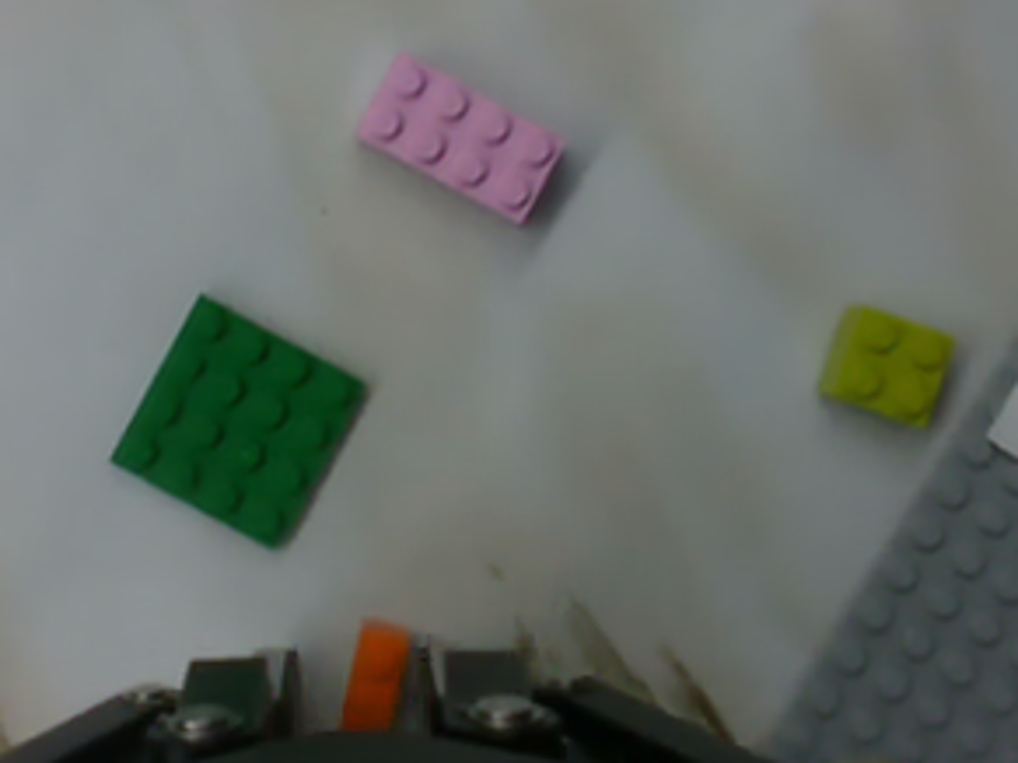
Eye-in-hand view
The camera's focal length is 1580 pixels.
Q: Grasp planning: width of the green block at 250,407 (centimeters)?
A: I'd say 3.2 cm.
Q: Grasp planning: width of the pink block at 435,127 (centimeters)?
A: I'd say 1.5 cm.
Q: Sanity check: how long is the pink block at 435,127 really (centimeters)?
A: Approximately 3.1 cm.
